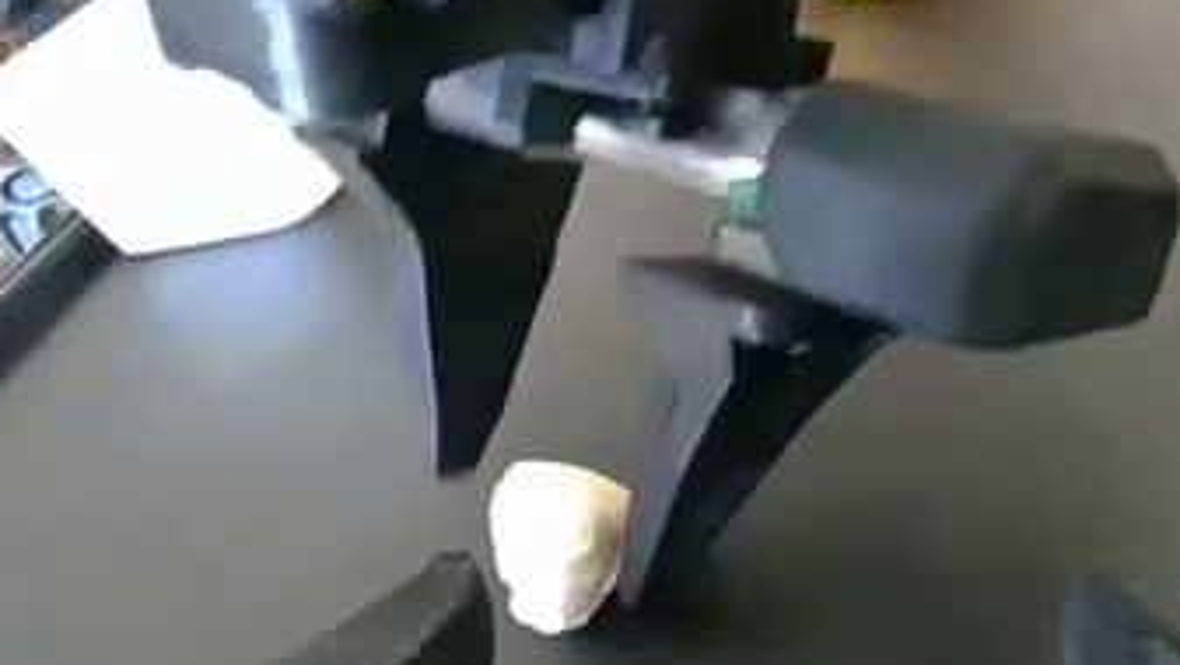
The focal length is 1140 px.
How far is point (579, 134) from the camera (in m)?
0.17
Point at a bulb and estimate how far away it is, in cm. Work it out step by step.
Location: (558, 540)
Edges: (548, 635), (564, 464)
Apparent size = √((564 - 548)² + (635 - 464)²) = 172 px
Physical size ≈ 3.2 cm
Depth = focal length × physical size / apparent size = 1140 × 3.2 / 172 = 21.2 cm
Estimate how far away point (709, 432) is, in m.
0.18
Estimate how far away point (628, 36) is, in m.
0.15
